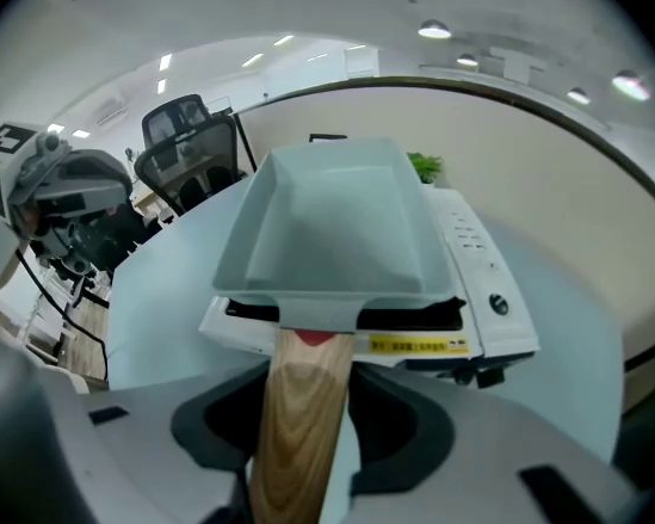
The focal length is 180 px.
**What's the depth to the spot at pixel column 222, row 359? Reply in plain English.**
The spot at pixel column 222, row 359 lies at roughly 19.6 centimetres from the camera.

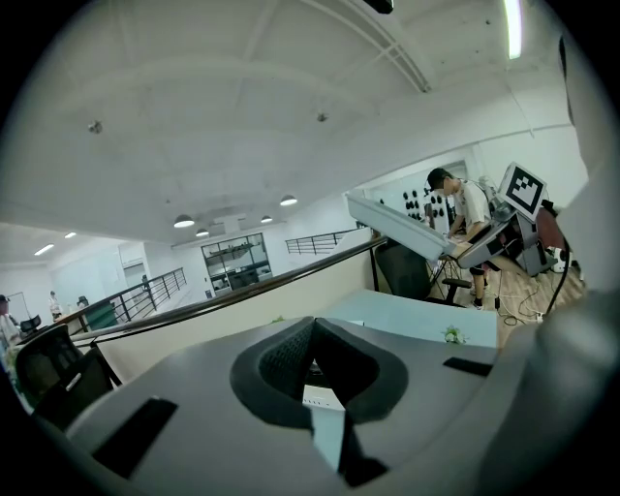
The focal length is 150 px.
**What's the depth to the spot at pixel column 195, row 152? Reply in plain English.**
The spot at pixel column 195, row 152 lies at roughly 232.7 centimetres from the camera.

